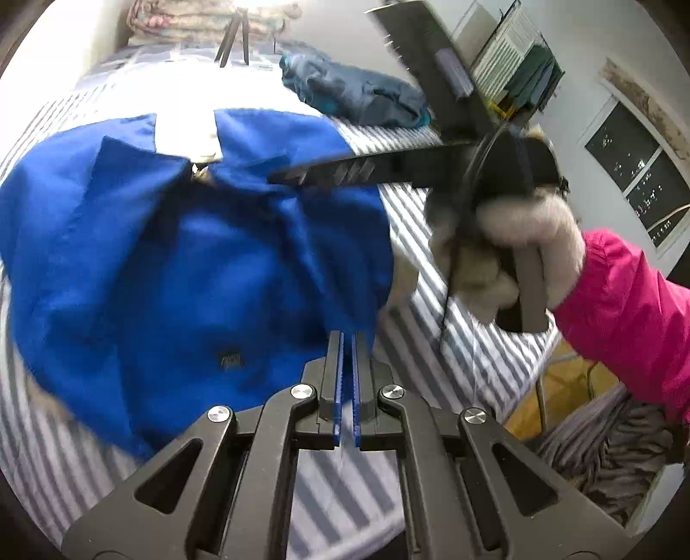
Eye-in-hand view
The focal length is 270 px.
farther from camera (point (224,123) vs point (447,431)) = Point (224,123)
point (308,205) vs point (408,346) nearer = Point (308,205)
direct distance point (438,378)–point (308,205) = 16.8 cm
closer to viewer point (443,403) vs point (421,302) = Point (443,403)
point (438,378) z-depth = 20.0 cm
true distance point (224,123) to point (443,403) = 29.8 cm
